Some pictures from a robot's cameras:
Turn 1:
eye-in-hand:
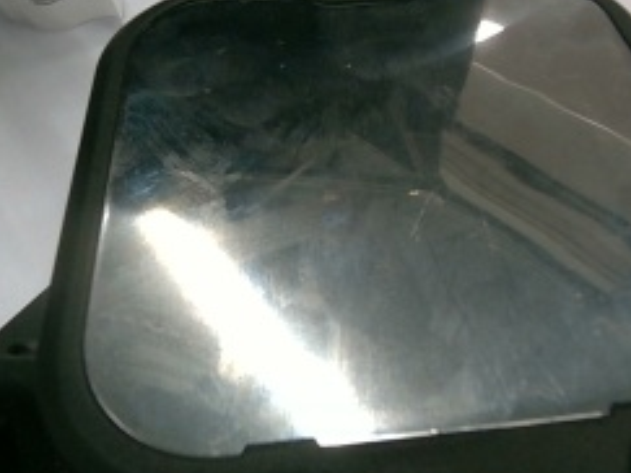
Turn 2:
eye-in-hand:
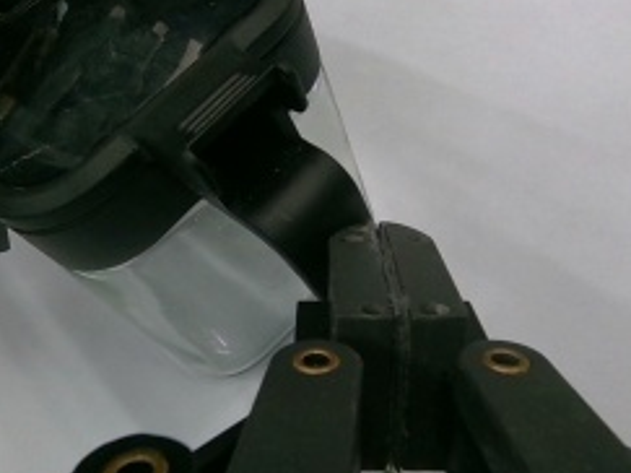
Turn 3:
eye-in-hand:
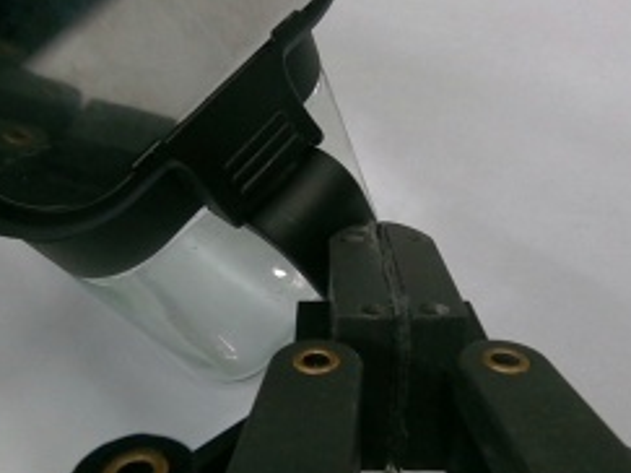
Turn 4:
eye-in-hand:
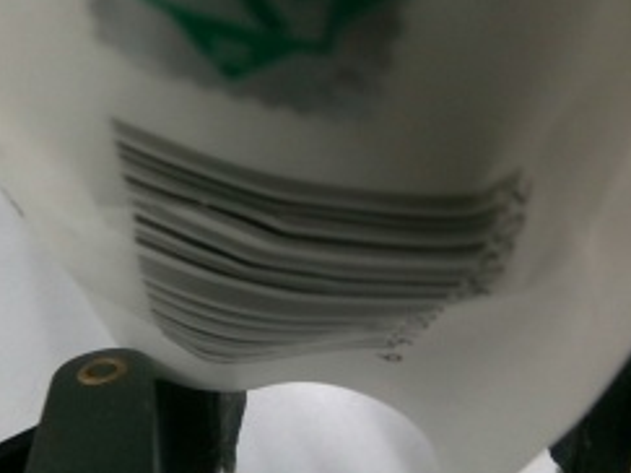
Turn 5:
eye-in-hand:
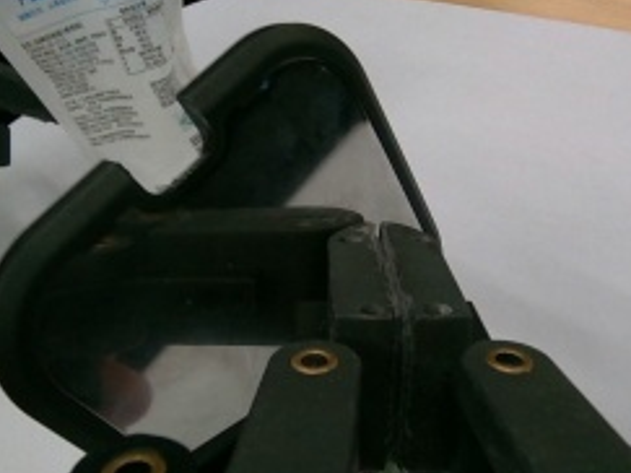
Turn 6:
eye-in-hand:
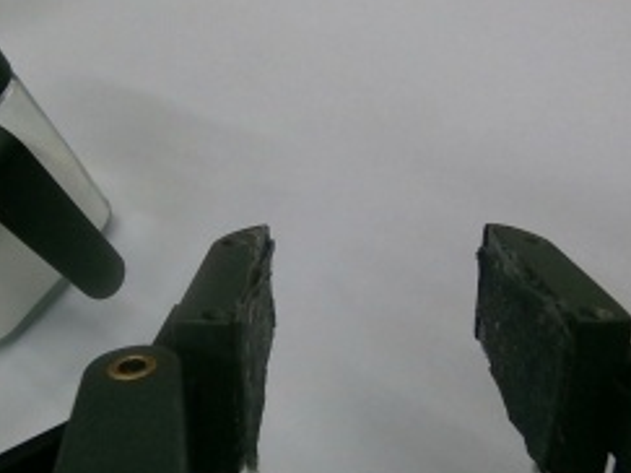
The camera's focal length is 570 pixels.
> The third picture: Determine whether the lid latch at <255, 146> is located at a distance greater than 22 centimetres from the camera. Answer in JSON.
{"value": false}
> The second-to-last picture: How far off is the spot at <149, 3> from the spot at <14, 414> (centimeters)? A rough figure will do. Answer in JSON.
{"value_cm": 21}
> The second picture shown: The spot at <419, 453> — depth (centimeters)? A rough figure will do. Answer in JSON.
{"value_cm": 8}
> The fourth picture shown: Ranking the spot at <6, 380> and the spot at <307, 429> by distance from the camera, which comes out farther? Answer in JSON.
{"value": "spot at <6, 380>"}
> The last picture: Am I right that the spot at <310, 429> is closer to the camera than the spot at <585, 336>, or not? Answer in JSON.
{"value": false}
